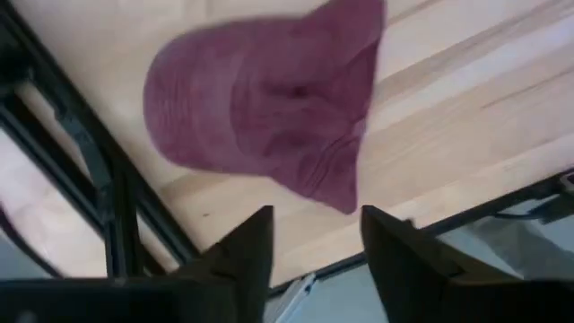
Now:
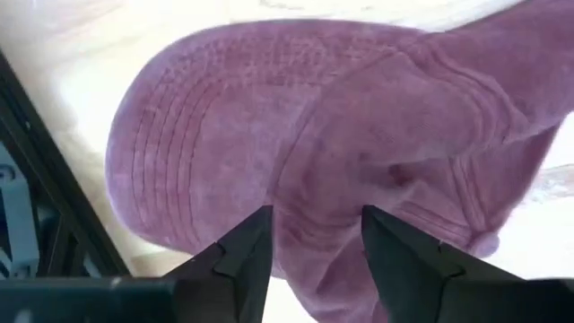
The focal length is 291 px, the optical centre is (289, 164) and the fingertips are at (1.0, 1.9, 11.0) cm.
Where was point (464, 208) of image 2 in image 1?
[339, 106]
